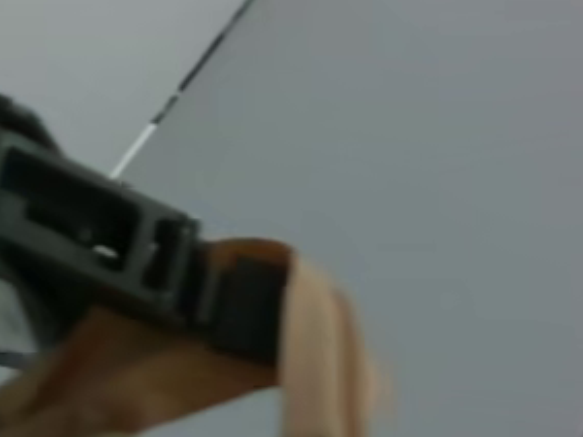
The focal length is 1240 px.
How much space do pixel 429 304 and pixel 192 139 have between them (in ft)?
0.685

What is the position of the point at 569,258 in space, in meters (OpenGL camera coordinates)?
(0.141, -0.021, -0.651)

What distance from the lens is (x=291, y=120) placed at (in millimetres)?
773

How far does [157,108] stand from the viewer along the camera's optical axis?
2.788 feet

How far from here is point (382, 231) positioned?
2.313ft

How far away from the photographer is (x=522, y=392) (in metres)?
0.621

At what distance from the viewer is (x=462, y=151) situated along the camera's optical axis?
0.714 m

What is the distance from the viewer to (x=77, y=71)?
0.804m

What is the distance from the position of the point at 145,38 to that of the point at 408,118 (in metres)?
0.198

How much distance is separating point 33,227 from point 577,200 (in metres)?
0.536

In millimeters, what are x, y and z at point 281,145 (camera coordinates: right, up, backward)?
(-6, 45, -765)

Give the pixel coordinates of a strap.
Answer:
[322,413]

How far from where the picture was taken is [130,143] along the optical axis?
845mm

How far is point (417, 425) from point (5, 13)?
357 millimetres

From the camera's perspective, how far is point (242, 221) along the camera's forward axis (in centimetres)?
74.6

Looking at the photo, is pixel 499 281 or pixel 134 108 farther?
pixel 134 108
